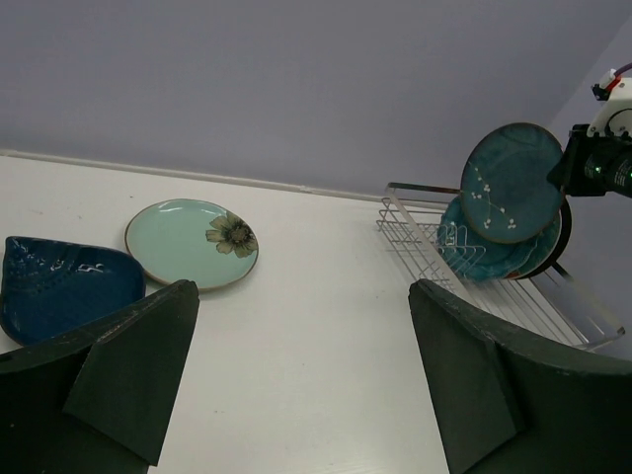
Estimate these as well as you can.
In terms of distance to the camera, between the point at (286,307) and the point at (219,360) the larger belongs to the point at (286,307).
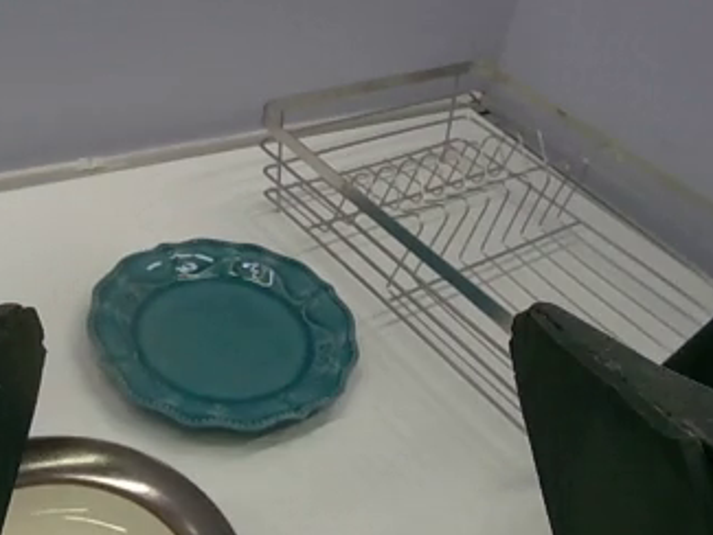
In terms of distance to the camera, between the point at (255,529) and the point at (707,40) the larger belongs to the point at (707,40).
